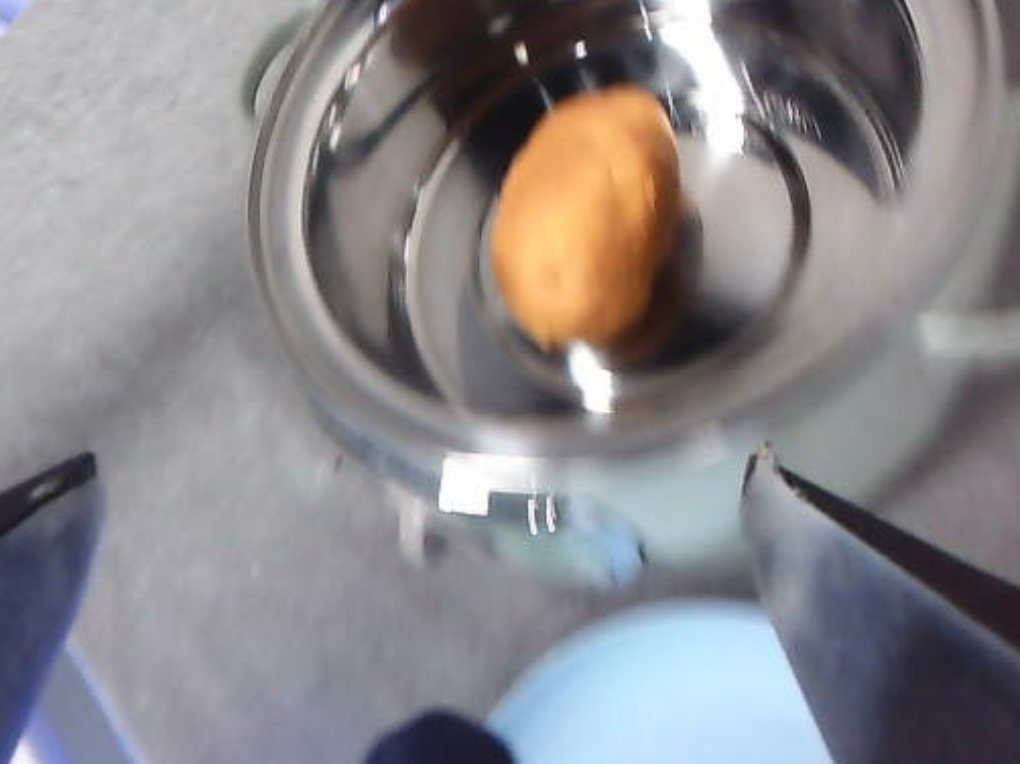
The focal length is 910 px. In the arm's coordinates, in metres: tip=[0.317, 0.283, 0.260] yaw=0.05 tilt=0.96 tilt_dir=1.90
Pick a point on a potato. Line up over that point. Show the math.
Potato: at (584, 216)
Where the gripper would land: (666, 696)
Offset right in the picture ~ 0.006 m (measured in the arm's xy plane; from this camera angle, the point appears left of the landing spot)
Offset up in the picture ~ 0.134 m
Picture right, in the arm's axes = (cos(yaw), sin(yaw)) = (cos(0.05), sin(0.05)) = (0.999, 0.050)
Picture up, in the arm's axes = (-sin(yaw), cos(yaw)) = (-0.050, 0.999)
Move = offset right * picture right + offset up * picture up = 0.006 * (0.999, 0.050) + 0.134 * (-0.050, 0.999) = (-0.001, 0.134) m
New position = tip + move = (0.317, 0.283) + (-0.001, 0.134) = (0.316, 0.417) m
Length of the move = sqrt((-0.001)**2 + 0.134**2) = 0.134 m
Lined up already (within 0.02 m)? 0.134 >= 0.02, so no
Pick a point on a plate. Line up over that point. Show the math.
Plate: at (675, 712)
Where the gripper would land: (666, 696)
Offset right in the picture ~ 0.002 m
Offset up in the picture ~ -0.004 m
Picture right, in the arm's axes = (cos(yaw), sin(yaw)) = (cos(0.05), sin(0.05)) = (0.999, 0.050)
Picture up, in the arm's axes = (-sin(yaw), cos(yaw)) = (-0.050, 0.999)
Move = offset right * picture right + offset up * picture up = 0.002 * (0.999, 0.050) + (-0.004) * (-0.050, 0.999) = (0.002, -0.004) m
New position = tip + move = (0.317, 0.283) + (0.002, -0.004) = (0.319, 0.279) m
Length of the move = sqrt(0.002**2 + (-0.004)**2) = 0.004 m
Lined up already (within 0.02 m)? 0.004 < 0.02, so yes
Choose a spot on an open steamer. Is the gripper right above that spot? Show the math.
Open steamer: at (372, 407)
Where the gripper would land: (666, 696)
Offset right in the picture ~ -0.060 m
Offset up in the picture ~ 0.067 m
Picture right, in the arm's axes = (cos(yaw), sin(yaw)) = (cos(0.05), sin(0.05)) = (0.999, 0.050)
Picture up, in the arm's axes = (-sin(yaw), cos(yaw)) = (-0.050, 0.999)
Move = offset right * picture right + offset up * picture up = -0.060 * (0.999, 0.050) + 0.067 * (-0.050, 0.999) = (-0.063, 0.064) m
New position = tip + move = (0.317, 0.283) + (-0.063, 0.064) = (0.254, 0.347) m
Length of the move = sqrt((-0.063)**2 + 0.064**2) = 0.090 m
Lined up (within 0.02 m)? 0.090 >= 0.02, so no
